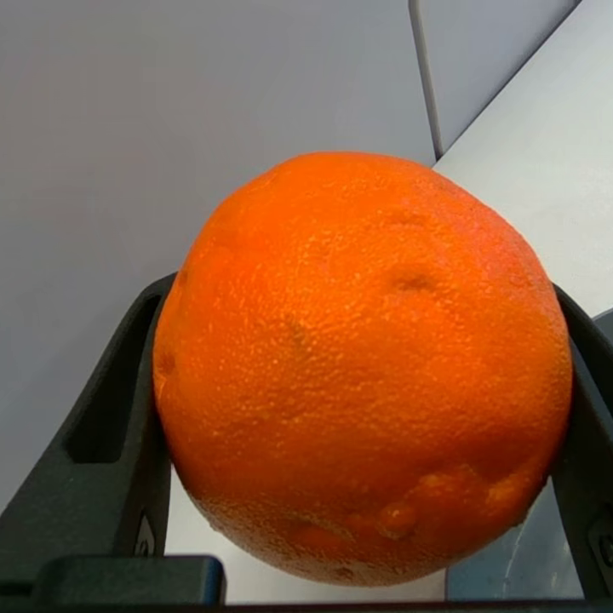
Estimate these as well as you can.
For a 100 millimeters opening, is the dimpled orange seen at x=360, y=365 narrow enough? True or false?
True

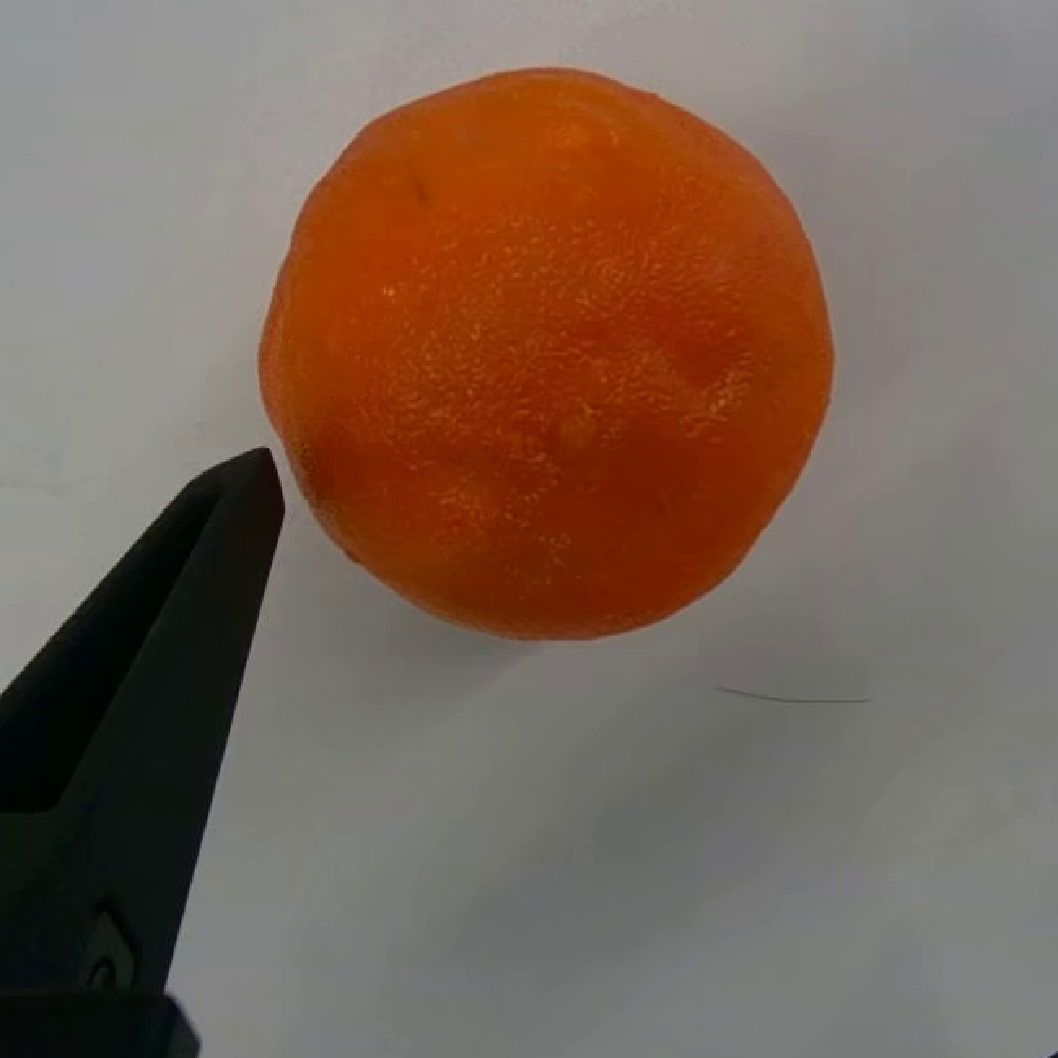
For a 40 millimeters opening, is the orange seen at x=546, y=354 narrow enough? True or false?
False

